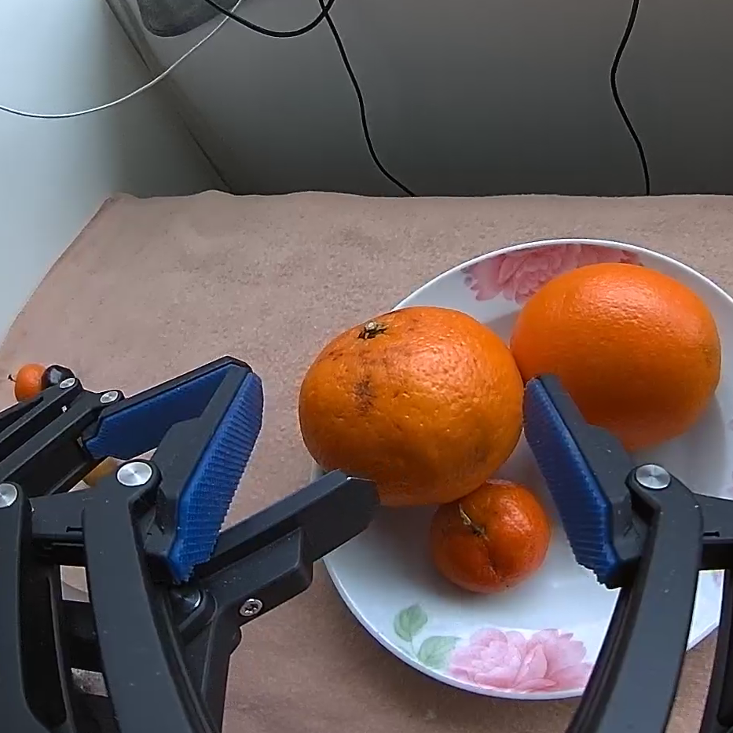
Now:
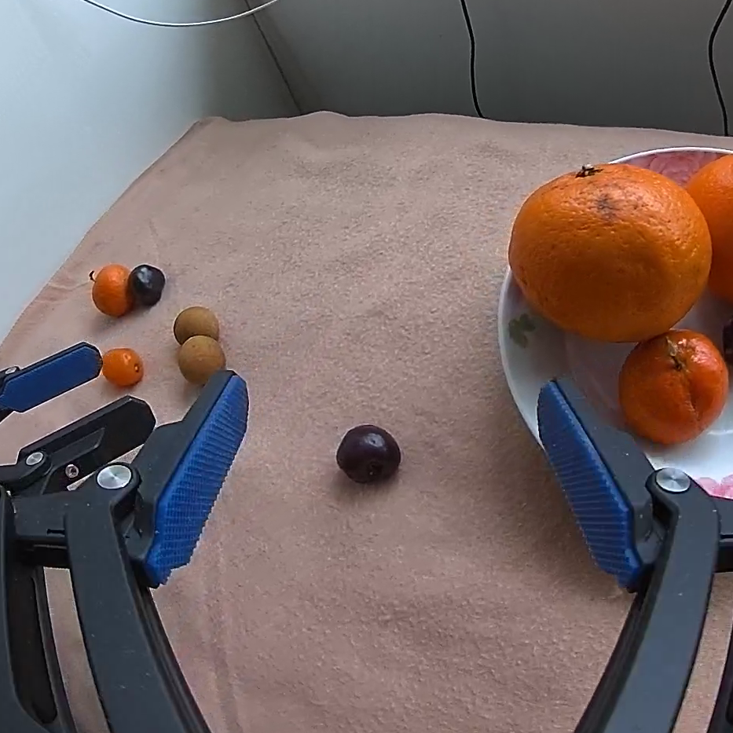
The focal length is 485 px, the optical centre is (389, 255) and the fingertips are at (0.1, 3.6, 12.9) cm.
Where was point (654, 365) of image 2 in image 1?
[456, 528]
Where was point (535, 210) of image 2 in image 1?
[307, 385]
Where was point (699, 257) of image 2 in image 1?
[488, 434]
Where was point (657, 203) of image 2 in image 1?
[428, 382]
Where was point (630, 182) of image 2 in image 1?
[406, 353]
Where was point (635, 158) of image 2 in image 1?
[486, 260]
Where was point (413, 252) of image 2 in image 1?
[270, 362]
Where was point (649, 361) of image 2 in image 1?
[451, 523]
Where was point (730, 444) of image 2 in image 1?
[548, 598]
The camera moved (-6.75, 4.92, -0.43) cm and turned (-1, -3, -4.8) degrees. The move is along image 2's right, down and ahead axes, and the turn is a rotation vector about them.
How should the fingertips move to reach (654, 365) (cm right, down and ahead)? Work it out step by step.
In image 1: (456, 528)
Lens distortion: too large to triangulate
Depth ≈ 13.9 cm
Right of the camera ≈ 8.7 cm
Down from the camera ≈ 3.6 cm
Offset = (right, down, depth) - fingertips = (8.7, 3.6, 13.9) - (0.1, 3.6, 12.9) = (8.6, 0.0, 1.0) cm
Would closing now pinch that exact spot? no
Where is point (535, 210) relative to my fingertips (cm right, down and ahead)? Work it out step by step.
In image 1: (307, 385)
Lens distortion: small
Corrected for the turn = (307, 385) rotated by (1, 3, 4.8) degrees = (323, 369)
Shift in x = 323 - 535 = -212 px
Pixels from centre = 323 - 389 = -66 px
Depth = (focal length × move right - pixels from centre × move ahead) / shift = (485 × (-6.75) - (-66) × (-0.43)) / (-212) = (-3273.75 - 28.38) / (-212) = -3302.13 / (-212) = 15.6 cm
Right of the camera ≈ 4.9 cm
Down from the camera ≈ -1.5 cm
Offset = (right, down, depth) - fingertips = (4.9, -1.5, 15.6) - (0.1, 3.6, 12.9) = (4.8, -5.1, 2.7) cm
Would closing now pinch that exact spot? no
